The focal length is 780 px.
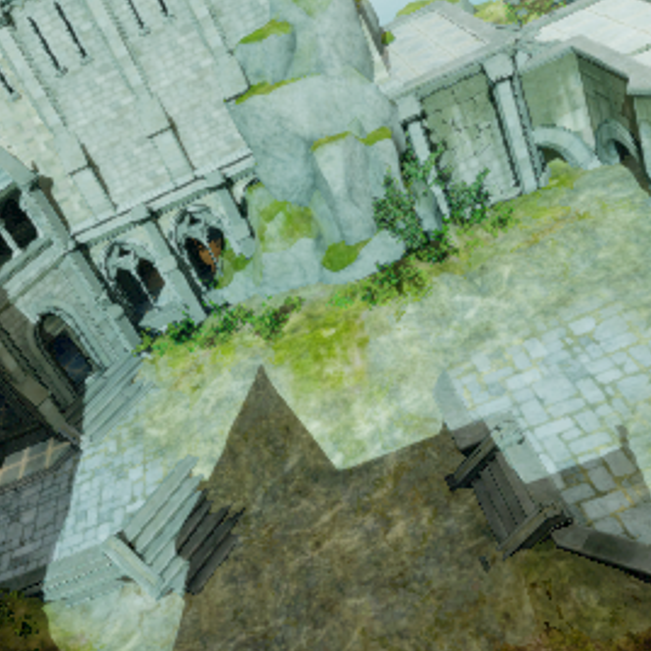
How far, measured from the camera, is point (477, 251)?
3027cm

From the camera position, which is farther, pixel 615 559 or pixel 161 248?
pixel 161 248

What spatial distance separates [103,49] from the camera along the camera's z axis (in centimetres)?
2675

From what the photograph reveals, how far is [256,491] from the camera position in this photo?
2530cm

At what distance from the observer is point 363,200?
2838 cm

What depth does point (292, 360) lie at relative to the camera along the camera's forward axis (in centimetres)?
2751

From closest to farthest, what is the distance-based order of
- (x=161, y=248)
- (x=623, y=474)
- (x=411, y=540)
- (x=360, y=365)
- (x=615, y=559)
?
(x=615, y=559) < (x=623, y=474) < (x=411, y=540) < (x=360, y=365) < (x=161, y=248)

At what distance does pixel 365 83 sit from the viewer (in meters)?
27.7

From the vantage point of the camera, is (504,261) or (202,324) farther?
(202,324)

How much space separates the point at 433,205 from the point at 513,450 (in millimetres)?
11852

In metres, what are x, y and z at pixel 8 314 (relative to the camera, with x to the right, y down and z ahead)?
(-12.10, -0.44, 28.27)

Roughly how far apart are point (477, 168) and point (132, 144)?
13.5 meters

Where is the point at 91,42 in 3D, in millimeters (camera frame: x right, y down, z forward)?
(-8431, -10114, 26539)

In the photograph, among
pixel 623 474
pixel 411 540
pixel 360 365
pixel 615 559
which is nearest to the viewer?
pixel 615 559

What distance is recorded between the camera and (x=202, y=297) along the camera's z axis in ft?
106

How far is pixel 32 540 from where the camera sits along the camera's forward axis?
2624 cm

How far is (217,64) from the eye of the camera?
90.6ft

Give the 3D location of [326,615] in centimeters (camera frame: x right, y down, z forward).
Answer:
(-10, 775, 2133)

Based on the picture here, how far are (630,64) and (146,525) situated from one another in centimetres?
2180

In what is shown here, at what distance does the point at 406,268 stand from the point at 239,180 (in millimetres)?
7314

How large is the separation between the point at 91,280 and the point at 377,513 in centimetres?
1500

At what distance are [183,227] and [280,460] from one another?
35.1 ft

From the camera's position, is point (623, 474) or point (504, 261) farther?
point (504, 261)
